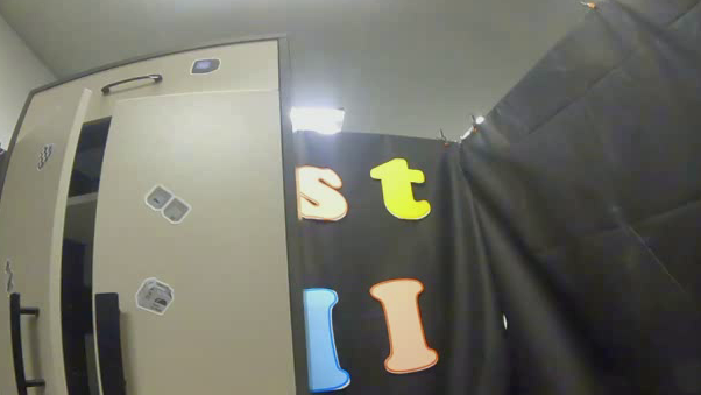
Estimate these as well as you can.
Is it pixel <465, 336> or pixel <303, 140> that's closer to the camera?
pixel <465, 336>
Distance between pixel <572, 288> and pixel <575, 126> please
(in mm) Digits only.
454
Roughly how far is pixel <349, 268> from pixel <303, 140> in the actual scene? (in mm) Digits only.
537
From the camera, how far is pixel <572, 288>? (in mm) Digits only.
778
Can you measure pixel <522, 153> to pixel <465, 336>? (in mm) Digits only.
633
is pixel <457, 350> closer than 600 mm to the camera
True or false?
False.
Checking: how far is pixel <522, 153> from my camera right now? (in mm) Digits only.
1018
